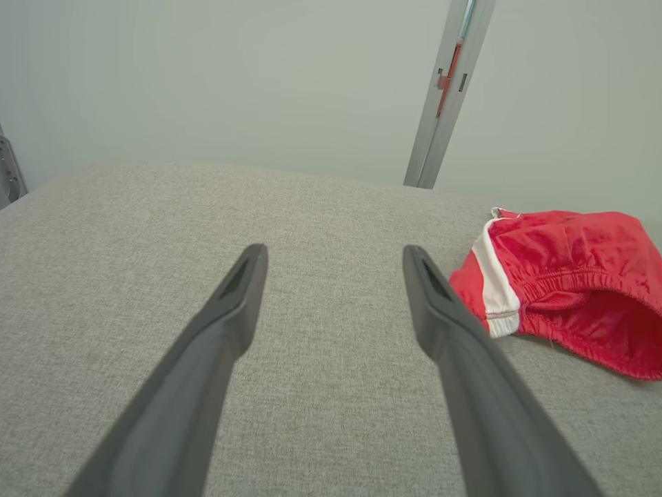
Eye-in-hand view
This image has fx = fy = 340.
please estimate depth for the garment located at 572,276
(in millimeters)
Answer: 269 mm
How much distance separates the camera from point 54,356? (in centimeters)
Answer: 20.4 cm
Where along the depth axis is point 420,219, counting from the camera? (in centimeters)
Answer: 39.4 cm
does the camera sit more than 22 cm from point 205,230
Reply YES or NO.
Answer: YES
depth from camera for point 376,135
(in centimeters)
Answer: 74.0 cm
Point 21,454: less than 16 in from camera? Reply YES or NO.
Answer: YES
